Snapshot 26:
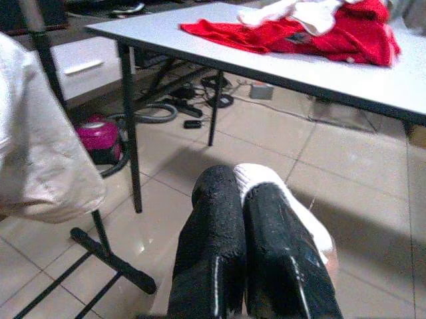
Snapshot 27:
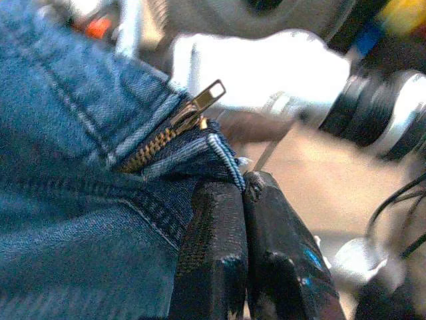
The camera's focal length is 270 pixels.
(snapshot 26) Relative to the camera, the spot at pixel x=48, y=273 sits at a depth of 852 mm.
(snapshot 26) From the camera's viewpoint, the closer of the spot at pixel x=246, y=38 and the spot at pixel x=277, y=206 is the spot at pixel x=277, y=206.
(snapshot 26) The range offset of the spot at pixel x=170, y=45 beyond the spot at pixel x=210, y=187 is 488 mm.
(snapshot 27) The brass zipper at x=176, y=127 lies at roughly 92 mm from the camera.
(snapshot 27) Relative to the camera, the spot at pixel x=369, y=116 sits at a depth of 185 mm.
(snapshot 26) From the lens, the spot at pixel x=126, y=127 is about 843 mm away.
